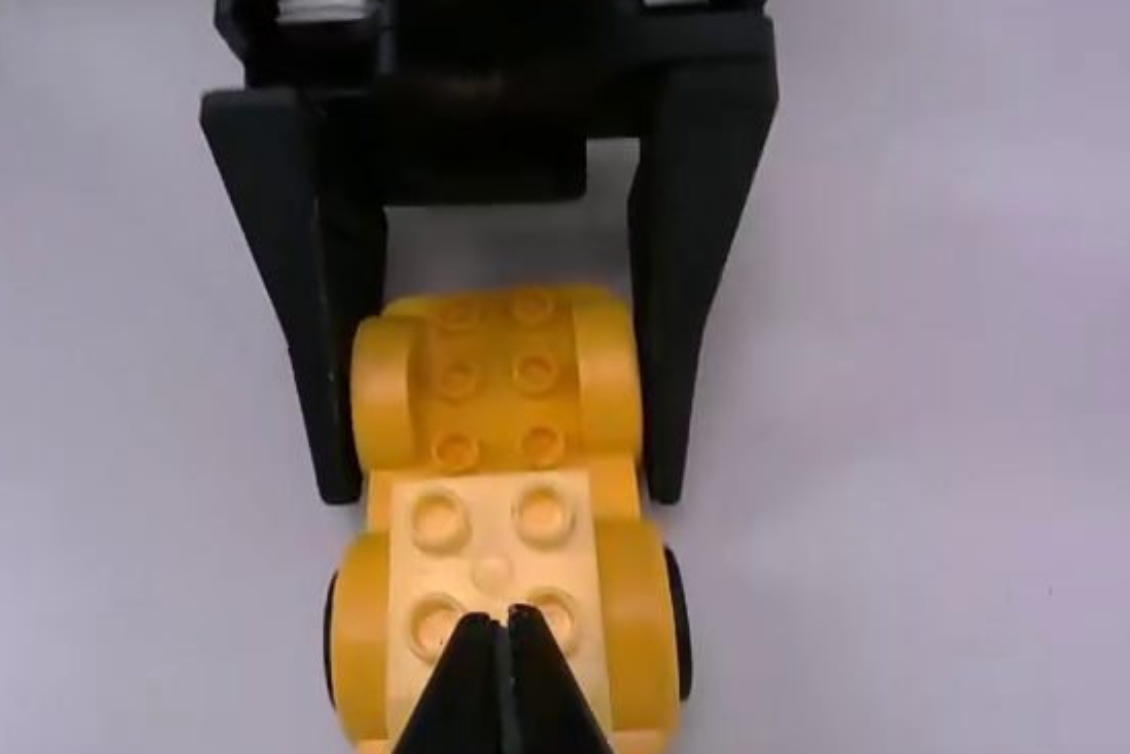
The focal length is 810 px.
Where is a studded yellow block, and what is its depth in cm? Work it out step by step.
Position in the image: (499, 410)
Edges: (367, 528), (651, 528)
Apparent size = 651 - 367 = 284 px
True size ~ 4.9 cm
Distance from the camera = focal length * true size / apparent size = 810 * 4.9 / 284 = 14.0 cm
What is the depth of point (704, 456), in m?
0.174
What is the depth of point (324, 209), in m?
0.146
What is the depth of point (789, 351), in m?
0.185
